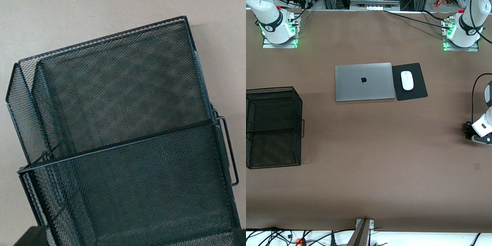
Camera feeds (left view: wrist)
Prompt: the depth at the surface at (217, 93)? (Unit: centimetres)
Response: Close to 49.4cm.

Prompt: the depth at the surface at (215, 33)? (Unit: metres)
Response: I'd estimate 0.476m.

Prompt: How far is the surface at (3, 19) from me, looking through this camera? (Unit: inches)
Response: I'd estimate 20.6in.

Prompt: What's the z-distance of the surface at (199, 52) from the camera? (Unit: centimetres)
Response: Approximately 48.7cm.

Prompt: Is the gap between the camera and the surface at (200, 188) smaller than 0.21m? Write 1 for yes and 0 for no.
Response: 0

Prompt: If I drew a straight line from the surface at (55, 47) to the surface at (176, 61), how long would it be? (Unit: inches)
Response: It comes to 7.7in.

